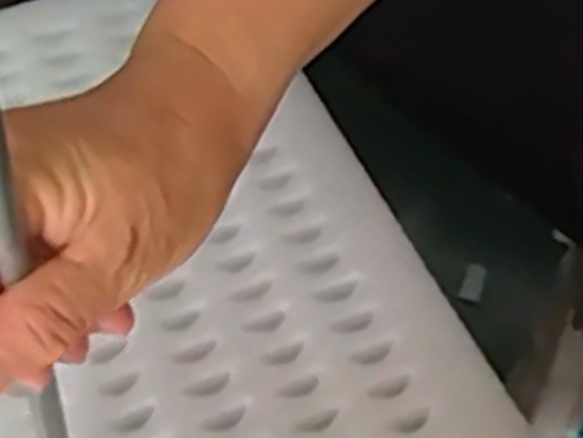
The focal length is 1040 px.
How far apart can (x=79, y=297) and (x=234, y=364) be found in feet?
0.372

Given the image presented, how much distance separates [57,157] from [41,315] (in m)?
0.043

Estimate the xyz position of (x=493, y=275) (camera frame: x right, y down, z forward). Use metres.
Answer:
(0.156, 0.044, 0.799)

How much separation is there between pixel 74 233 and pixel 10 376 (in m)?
0.043

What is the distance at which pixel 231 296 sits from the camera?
40.6cm

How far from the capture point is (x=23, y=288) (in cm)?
28.5

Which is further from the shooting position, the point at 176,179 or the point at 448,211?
the point at 448,211

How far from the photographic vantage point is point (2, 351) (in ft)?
0.924

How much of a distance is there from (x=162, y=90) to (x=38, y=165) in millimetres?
46

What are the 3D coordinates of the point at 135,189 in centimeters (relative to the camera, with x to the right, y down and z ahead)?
(-4.4, -0.8, 29.3)

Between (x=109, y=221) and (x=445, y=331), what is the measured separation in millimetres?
157

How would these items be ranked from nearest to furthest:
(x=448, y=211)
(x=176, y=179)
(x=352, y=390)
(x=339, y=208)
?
(x=176, y=179) < (x=352, y=390) < (x=339, y=208) < (x=448, y=211)

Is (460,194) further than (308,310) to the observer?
Yes

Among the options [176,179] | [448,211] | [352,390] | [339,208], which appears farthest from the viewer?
[448,211]

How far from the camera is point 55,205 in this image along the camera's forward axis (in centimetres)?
28.8

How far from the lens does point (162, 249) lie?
302 millimetres

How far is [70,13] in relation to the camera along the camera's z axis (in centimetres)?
48.7

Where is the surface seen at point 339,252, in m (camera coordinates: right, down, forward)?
(0.019, 0.013, 0.419)

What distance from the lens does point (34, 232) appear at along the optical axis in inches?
11.52

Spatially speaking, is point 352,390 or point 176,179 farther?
point 352,390

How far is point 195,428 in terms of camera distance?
14.81 inches

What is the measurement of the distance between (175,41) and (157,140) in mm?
40

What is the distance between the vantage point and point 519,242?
80.9cm
